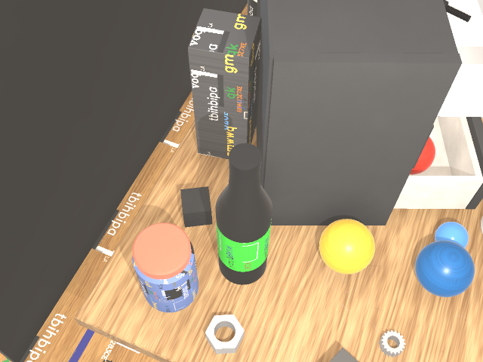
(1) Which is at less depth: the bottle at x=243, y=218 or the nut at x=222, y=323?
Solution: the bottle
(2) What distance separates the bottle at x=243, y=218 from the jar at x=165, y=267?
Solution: 3.8 inches
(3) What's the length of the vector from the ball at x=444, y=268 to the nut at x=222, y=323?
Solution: 10.3 inches
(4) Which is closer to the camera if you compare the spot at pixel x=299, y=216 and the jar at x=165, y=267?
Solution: the jar at x=165, y=267
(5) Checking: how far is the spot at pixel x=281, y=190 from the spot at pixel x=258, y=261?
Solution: 3.4 inches
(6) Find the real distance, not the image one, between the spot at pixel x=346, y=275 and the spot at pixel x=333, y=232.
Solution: 2.8 inches
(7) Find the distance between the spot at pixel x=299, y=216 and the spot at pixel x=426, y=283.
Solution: 6.7 inches
